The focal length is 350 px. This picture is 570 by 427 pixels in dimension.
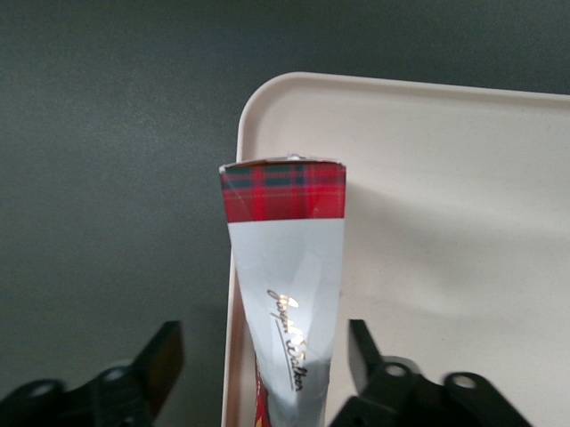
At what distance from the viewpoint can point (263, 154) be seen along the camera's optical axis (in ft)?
0.680

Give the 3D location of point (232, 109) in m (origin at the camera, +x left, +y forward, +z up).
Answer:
(0.033, 0.205, 0.064)

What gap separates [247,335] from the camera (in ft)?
0.734

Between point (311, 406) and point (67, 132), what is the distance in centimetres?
20.4

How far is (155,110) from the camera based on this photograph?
206 mm

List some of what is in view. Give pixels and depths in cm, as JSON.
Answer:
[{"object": "cream-white tray", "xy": [444, 223], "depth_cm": 21.2}, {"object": "red cookie box", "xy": [285, 258], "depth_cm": 10.9}]

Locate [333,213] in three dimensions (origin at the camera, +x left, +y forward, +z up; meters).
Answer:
(-0.015, 0.110, 0.001)

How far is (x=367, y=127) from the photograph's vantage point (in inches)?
8.07

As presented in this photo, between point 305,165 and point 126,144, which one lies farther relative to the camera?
point 126,144

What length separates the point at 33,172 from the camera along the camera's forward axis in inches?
8.31

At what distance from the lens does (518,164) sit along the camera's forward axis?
0.207 m

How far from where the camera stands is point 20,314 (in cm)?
22.4

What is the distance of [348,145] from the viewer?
0.678 ft

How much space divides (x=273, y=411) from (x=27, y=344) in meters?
0.199

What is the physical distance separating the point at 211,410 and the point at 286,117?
0.199 metres

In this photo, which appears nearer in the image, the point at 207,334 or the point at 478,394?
the point at 478,394

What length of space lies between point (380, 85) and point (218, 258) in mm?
142

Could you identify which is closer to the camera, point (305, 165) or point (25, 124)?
point (305, 165)
